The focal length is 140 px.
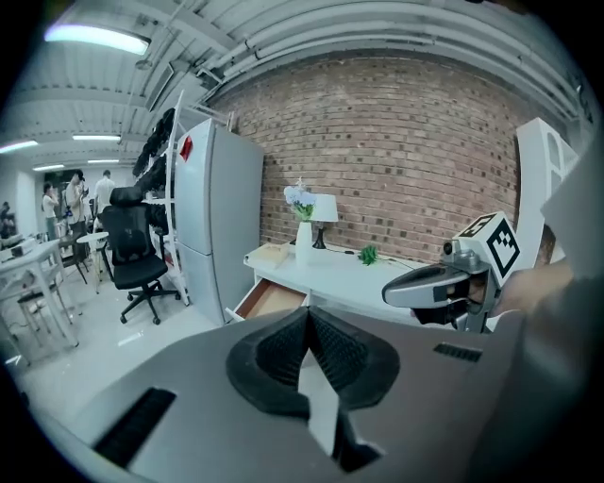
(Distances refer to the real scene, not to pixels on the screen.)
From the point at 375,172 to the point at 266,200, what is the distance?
93.4 cm

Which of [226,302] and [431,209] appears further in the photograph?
[226,302]

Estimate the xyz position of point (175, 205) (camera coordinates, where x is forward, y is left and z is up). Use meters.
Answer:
(0.914, 1.054, 0.276)

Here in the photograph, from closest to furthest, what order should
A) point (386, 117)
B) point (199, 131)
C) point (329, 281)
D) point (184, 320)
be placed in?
1. point (329, 281)
2. point (199, 131)
3. point (386, 117)
4. point (184, 320)

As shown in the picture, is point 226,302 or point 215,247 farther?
point 226,302

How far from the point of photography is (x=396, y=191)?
837 millimetres

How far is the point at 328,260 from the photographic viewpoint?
0.782 metres

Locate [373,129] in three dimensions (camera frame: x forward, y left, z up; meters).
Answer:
(0.804, -0.492, 0.776)

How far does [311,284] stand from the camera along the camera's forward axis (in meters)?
0.545

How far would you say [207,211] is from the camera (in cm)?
77.4

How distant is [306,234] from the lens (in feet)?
2.080

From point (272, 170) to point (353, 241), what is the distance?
92.5cm

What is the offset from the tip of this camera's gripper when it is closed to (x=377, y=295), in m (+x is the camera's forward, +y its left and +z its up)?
(0.381, -0.273, -0.166)

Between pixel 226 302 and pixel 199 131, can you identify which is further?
pixel 226 302

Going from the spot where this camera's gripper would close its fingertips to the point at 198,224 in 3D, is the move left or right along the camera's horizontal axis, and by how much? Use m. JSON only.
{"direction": "left", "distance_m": 0.684}

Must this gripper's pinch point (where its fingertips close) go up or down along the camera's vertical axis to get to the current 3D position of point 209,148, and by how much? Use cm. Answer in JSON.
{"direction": "up", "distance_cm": 59.1}

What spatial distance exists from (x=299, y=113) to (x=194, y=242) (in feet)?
4.333

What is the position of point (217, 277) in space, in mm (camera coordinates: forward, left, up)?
(925, 629, -285)

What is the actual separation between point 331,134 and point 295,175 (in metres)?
0.431

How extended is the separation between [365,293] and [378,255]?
546 millimetres

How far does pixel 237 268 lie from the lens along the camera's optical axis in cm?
110.3

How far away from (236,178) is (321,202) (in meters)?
0.632

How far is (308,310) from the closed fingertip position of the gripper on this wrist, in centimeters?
0.9

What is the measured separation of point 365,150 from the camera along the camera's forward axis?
2.827 feet

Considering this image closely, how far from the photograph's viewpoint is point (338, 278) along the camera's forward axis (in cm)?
60.2

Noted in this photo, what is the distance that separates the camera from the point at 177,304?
1119mm

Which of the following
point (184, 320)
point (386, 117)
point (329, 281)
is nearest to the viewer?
point (329, 281)
